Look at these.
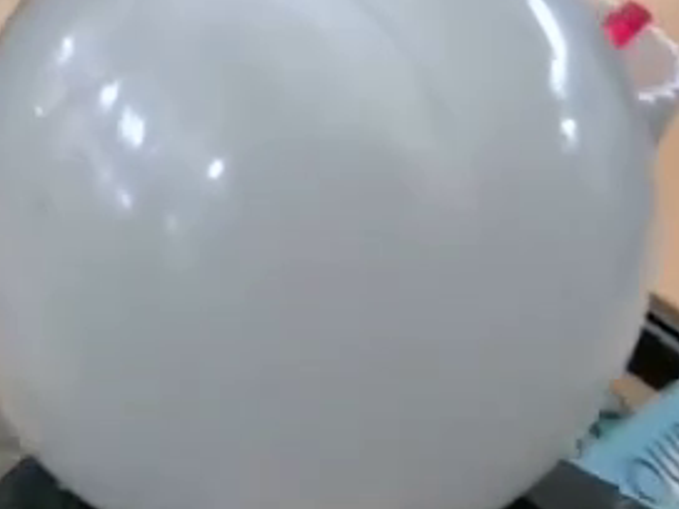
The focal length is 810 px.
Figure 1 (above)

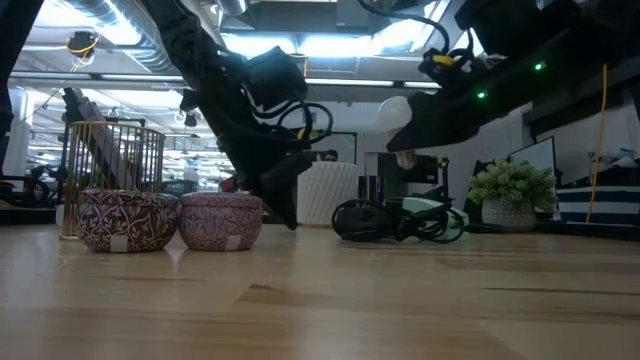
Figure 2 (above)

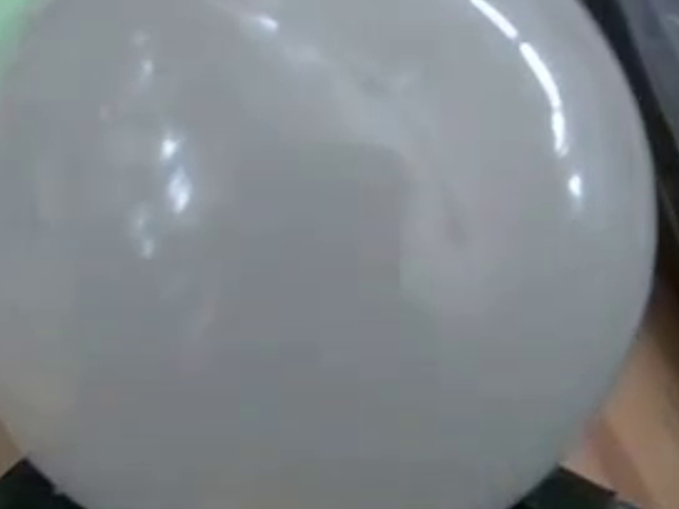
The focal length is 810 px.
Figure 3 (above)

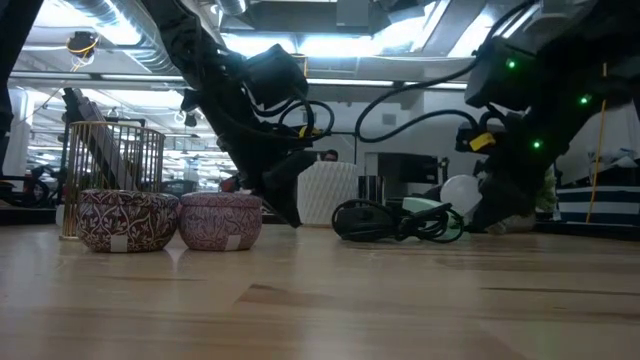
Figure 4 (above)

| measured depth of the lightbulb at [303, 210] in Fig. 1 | 57 mm. |
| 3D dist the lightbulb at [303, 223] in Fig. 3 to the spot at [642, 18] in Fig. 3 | 129 mm. |
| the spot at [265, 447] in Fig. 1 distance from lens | 60 mm. |
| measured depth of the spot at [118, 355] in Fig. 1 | 58 mm. |
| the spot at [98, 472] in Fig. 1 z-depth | 63 mm. |
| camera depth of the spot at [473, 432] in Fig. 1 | 63 mm. |
